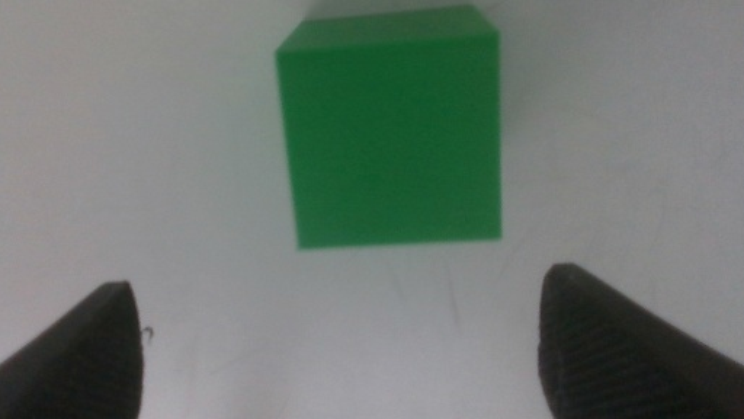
[request] Is the green cube to the gripper's left or to its right? Return JSON.
[reply] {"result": "right"}
[request] What's the depth of the green cube in this frame? I need it in m. Return JSON.
[reply] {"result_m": 0.143}
